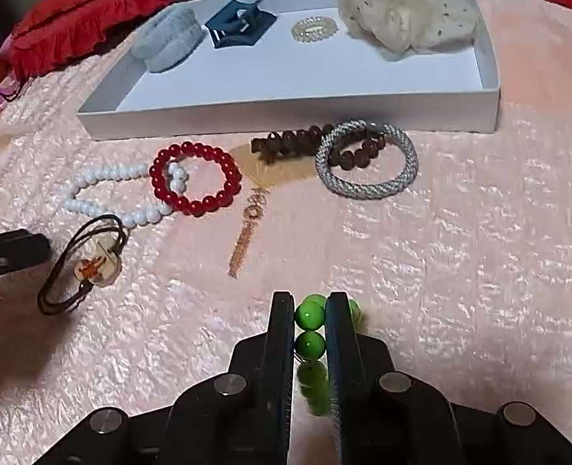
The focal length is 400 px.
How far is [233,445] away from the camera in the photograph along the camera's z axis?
2.71 inches

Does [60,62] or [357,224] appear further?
[60,62]

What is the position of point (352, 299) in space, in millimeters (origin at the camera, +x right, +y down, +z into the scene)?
(32, 32, 188)

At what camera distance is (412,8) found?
279 millimetres

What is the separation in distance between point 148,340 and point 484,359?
0.545 ft

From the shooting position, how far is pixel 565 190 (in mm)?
188

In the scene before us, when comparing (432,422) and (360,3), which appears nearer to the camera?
(432,422)

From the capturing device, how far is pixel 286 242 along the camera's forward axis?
0.22 metres

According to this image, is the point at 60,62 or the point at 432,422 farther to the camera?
the point at 60,62

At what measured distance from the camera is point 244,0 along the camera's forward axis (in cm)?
39.2

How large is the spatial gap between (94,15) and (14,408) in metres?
0.47

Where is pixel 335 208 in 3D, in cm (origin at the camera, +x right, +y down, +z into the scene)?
(2.8, -1.3, 22.4)

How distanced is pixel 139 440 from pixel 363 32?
0.34m

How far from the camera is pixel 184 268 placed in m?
0.23

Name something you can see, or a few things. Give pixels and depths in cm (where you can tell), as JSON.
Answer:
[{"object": "coil hair tie", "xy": [313, 29]}, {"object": "grey scrunchie", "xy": [169, 41], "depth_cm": 35.8}, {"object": "cream scrunchie", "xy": [404, 10], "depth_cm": 27.8}, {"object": "brown bead bracelet", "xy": [296, 139]}, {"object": "green bead bracelet", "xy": [311, 318]}, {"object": "silver bangle", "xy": [367, 157]}]

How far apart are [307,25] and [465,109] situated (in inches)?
7.84

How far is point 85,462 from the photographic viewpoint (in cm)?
5.6

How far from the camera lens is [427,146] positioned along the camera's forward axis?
9.21 inches
